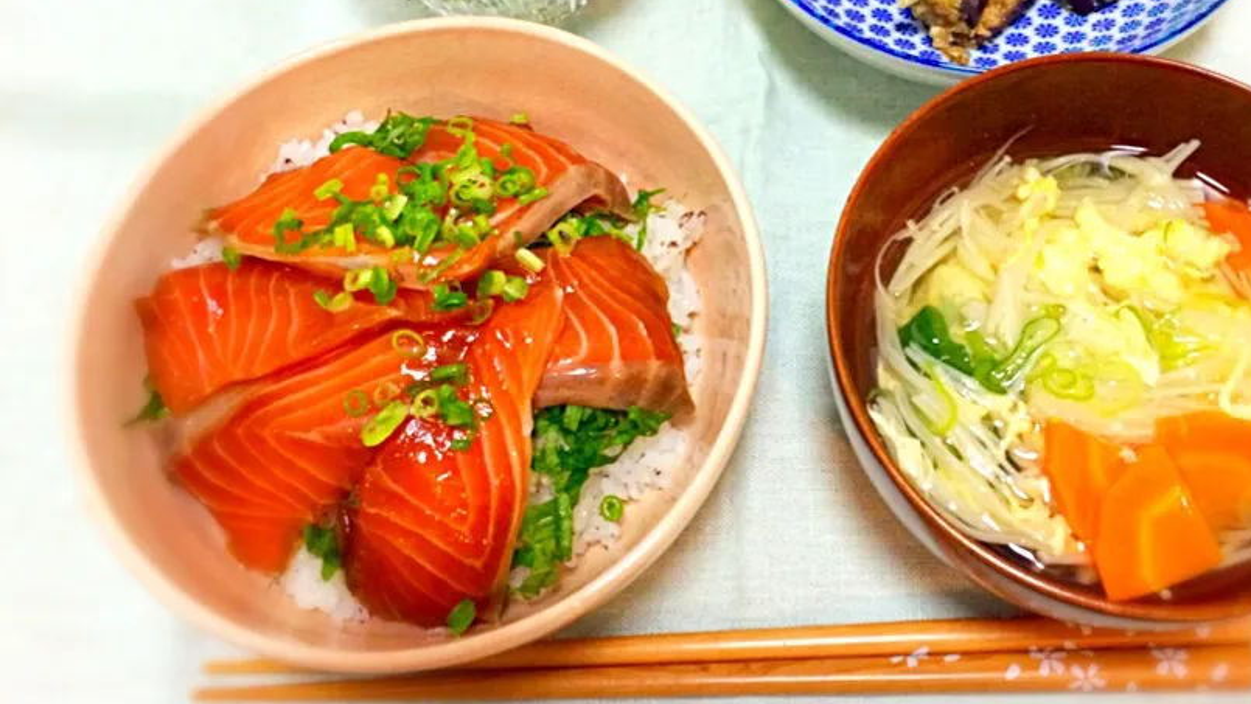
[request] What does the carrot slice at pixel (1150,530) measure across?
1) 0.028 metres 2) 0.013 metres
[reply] 1
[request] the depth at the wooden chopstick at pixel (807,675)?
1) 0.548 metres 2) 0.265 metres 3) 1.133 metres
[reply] 2
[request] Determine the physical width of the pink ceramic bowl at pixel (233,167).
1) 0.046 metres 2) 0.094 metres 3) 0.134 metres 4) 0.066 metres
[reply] 3
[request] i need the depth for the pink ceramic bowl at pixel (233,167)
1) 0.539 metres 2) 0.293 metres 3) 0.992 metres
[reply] 2
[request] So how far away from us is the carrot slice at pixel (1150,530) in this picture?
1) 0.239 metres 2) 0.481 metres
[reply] 1
